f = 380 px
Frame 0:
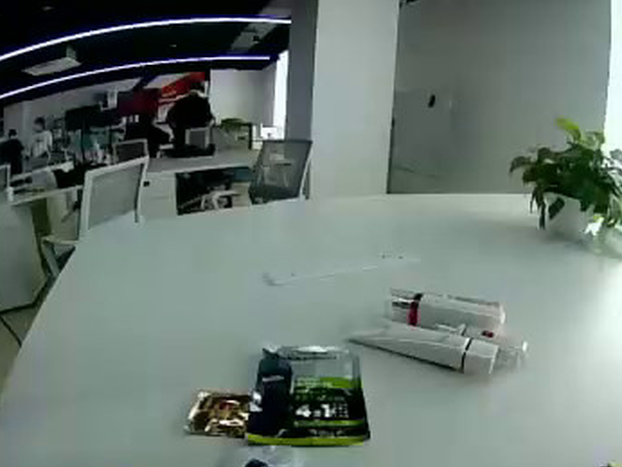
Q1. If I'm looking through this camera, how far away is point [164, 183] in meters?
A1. 2.350

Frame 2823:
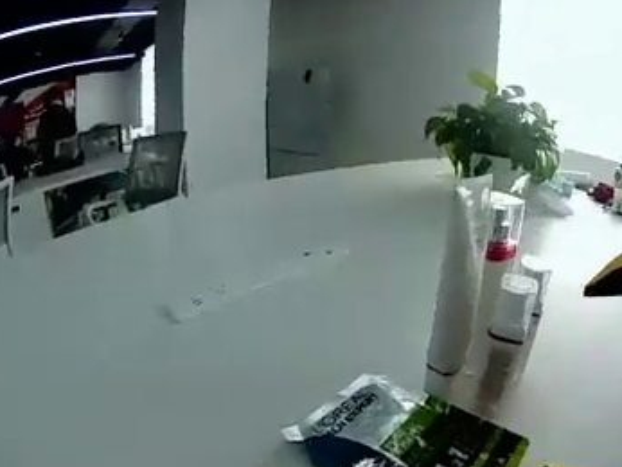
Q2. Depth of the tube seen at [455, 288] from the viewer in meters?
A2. 0.247

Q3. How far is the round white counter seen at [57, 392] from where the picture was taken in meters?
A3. 0.305

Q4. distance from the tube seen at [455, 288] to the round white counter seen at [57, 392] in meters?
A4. 0.390

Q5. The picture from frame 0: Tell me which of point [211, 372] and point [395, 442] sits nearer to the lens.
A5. point [395, 442]

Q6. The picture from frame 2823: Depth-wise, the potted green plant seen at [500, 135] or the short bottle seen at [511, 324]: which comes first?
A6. short bottle

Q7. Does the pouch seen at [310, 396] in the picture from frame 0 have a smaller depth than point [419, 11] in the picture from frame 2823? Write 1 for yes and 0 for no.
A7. 1

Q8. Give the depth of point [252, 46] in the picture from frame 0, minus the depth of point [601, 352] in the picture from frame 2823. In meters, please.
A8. 5.429

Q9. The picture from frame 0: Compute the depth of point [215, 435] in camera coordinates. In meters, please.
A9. 0.314

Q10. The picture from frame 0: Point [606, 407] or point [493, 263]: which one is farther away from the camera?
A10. point [493, 263]

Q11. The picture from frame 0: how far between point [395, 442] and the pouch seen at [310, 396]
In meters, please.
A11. 0.103

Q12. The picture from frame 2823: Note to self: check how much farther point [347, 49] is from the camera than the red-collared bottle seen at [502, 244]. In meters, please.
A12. 2.745

